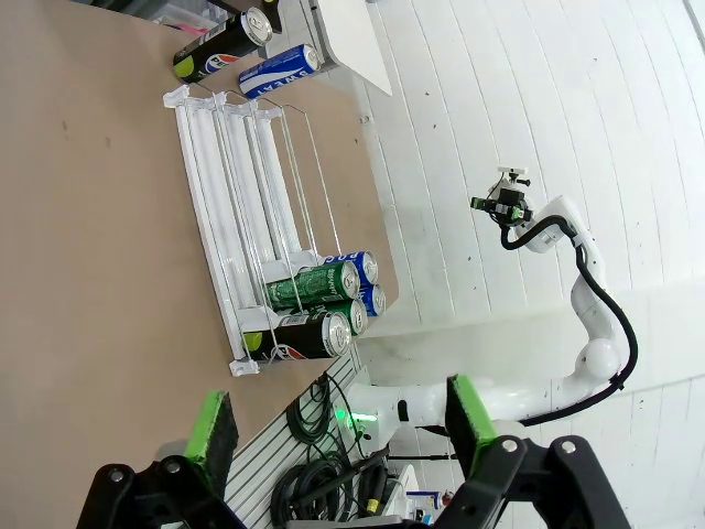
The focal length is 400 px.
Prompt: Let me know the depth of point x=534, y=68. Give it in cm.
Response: 168.4 centimeters.

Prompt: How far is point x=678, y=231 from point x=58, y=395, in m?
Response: 2.341 meters.

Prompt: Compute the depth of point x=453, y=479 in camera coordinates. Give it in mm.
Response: 2235 millimeters.

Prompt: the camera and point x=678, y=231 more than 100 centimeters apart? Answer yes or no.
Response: Yes.

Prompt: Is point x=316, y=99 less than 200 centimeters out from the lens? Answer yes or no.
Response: Yes.

